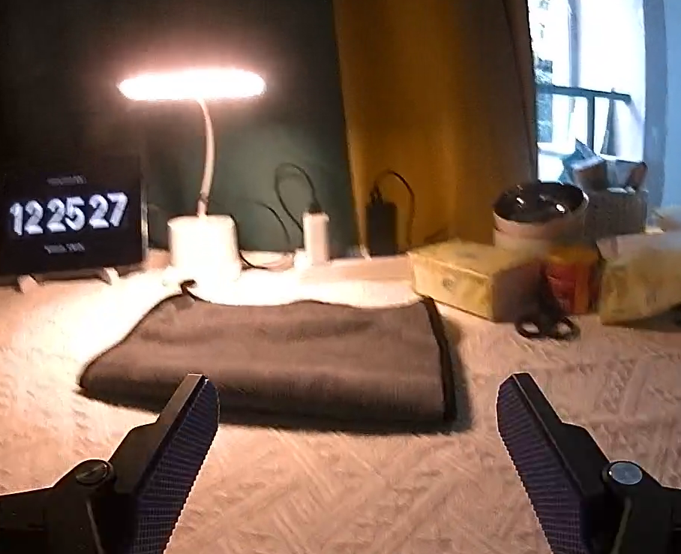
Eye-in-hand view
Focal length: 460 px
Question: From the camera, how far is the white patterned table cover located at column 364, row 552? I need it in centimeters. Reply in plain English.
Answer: From the look of it, the white patterned table cover located at column 364, row 552 is 20.3 centimetres from the camera.

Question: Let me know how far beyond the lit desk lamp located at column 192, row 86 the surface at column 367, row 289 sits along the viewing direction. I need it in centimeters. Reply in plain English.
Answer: Measured from the camera, the surface at column 367, row 289 sits behind the lit desk lamp located at column 192, row 86 by 11.0 centimetres.

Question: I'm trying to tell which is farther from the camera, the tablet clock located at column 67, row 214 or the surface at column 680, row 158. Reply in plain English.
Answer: Seen from the camera, of the tablet clock located at column 67, row 214 and the surface at column 680, row 158 the further one is the surface at column 680, row 158.

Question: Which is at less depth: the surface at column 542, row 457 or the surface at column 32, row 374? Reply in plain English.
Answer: Between the surface at column 32, row 374 and the surface at column 542, row 457, the nearer to the camera turns out to be the surface at column 542, row 457.

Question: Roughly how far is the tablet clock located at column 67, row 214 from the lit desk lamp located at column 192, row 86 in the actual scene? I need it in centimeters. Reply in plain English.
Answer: Straight-line distance, the tablet clock located at column 67, row 214 to the lit desk lamp located at column 192, row 86: 30.2 centimetres.

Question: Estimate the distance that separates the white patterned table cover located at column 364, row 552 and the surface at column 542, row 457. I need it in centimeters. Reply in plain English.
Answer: A straight line from the white patterned table cover located at column 364, row 552 to the surface at column 542, row 457 would be 16.0 centimetres long.

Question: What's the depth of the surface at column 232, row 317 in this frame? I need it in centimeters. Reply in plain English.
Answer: The distance from the camera to the surface at column 232, row 317 comes out to 45.4 centimetres.

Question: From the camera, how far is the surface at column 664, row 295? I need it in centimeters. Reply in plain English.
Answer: Seen from the camera, the surface at column 664, row 295 lies at a depth of 36.8 centimetres.

